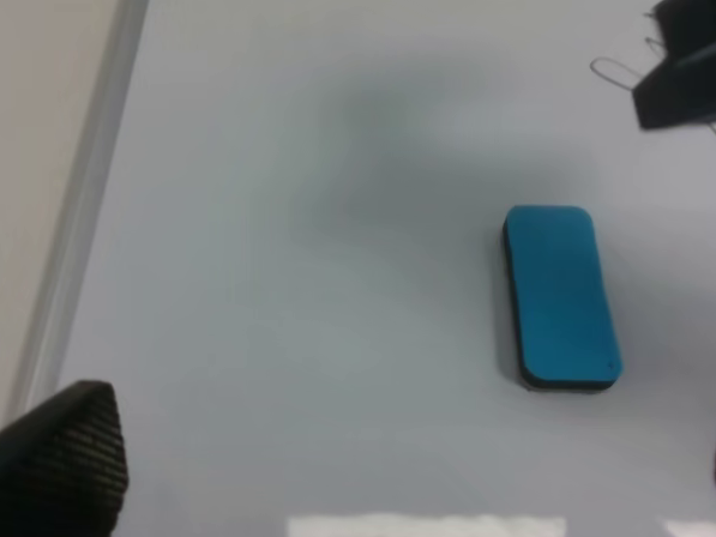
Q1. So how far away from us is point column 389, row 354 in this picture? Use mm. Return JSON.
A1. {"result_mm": 402}

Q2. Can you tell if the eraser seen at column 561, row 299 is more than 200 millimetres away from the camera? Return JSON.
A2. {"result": true}

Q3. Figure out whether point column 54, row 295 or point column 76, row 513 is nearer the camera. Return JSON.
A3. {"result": "point column 76, row 513"}

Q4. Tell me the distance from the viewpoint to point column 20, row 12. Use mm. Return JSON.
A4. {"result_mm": 483}

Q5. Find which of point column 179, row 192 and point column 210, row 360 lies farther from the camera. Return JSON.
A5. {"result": "point column 179, row 192"}

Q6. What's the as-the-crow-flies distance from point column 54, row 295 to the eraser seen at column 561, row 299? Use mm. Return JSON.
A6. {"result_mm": 282}

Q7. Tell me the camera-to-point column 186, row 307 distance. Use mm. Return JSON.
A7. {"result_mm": 408}

